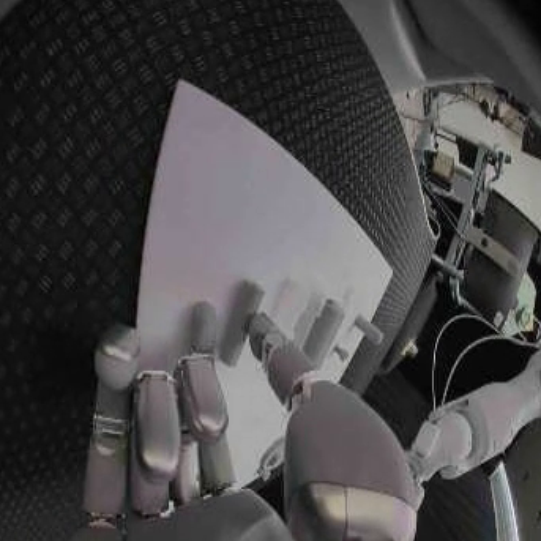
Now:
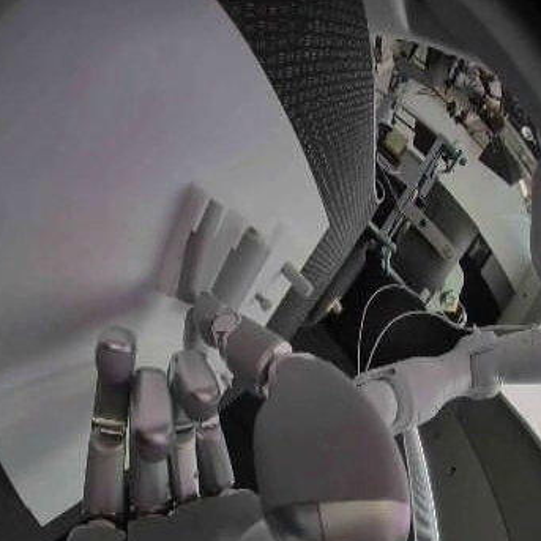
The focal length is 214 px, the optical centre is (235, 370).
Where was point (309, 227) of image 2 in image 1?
[375, 281]
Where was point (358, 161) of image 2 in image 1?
[407, 207]
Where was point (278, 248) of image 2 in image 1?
[351, 307]
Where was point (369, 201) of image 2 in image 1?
[426, 239]
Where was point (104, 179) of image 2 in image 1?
[237, 274]
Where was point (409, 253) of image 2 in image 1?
[476, 278]
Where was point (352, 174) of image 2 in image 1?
[405, 222]
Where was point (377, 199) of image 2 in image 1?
[434, 235]
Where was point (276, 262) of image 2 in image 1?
[350, 318]
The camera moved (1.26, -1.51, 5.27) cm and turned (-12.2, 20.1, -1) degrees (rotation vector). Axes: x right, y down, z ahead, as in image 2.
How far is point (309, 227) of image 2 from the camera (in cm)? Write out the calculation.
In image 1: (375, 281)
Lens distortion: too large to triangulate
Depth by eye ≈ 26.6 cm
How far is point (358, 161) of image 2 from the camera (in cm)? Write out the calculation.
In image 1: (407, 207)
Lens distortion: too large to triangulate
Depth by eye ≈ 24.2 cm
